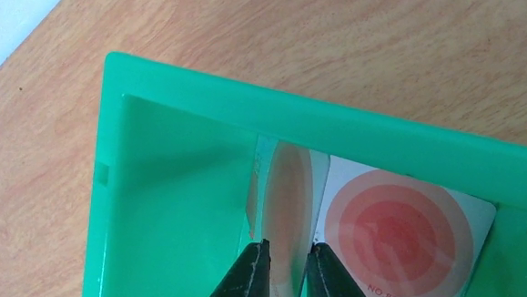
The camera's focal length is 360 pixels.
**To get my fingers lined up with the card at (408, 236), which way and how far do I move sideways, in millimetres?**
Around 44mm to the right.

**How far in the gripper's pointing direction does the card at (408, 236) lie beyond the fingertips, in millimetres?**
I'd say 30mm.

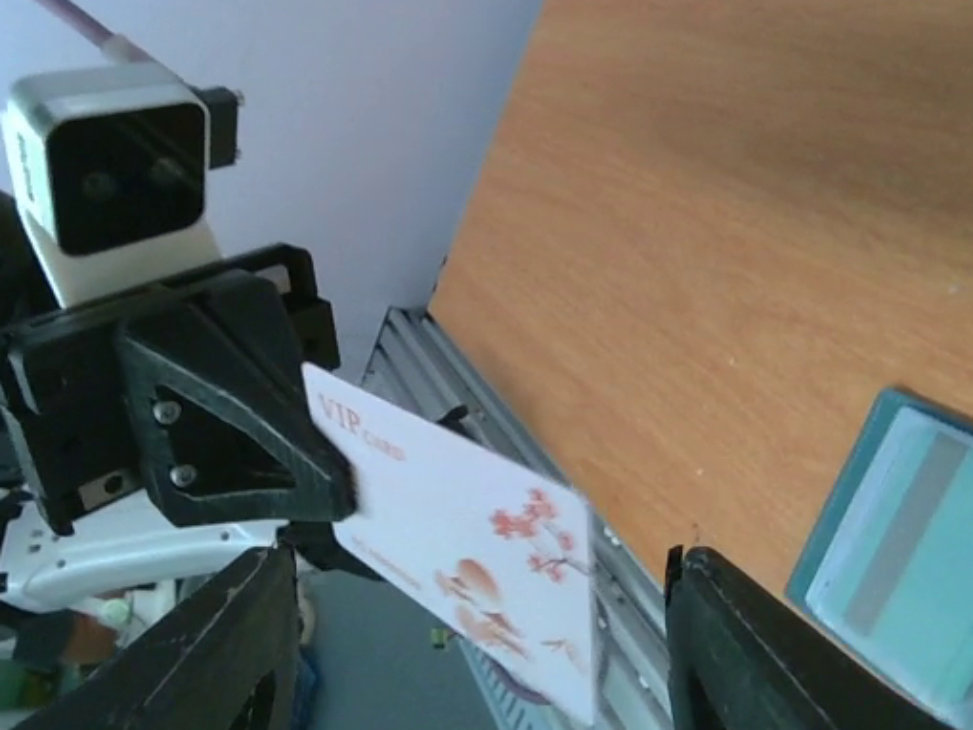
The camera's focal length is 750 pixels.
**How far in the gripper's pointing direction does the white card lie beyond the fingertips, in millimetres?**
I'd say 43mm.

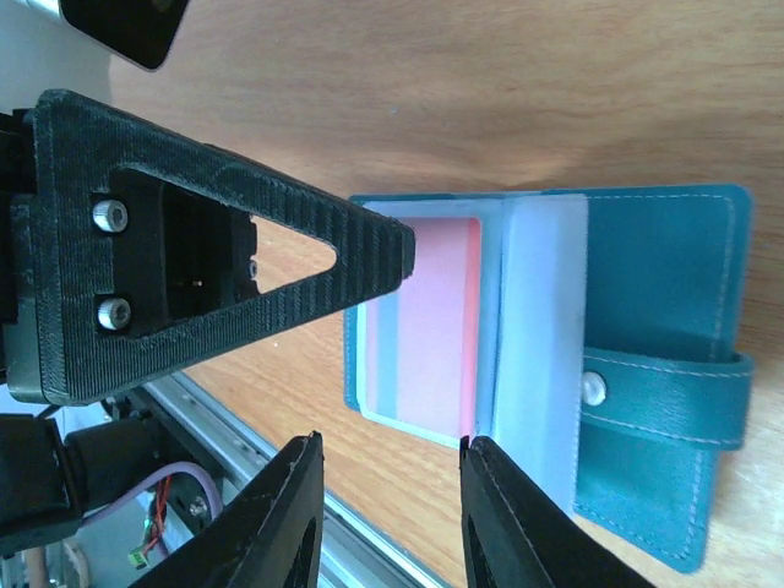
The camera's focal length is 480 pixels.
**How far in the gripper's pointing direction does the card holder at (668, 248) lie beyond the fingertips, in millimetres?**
I'd say 49mm.

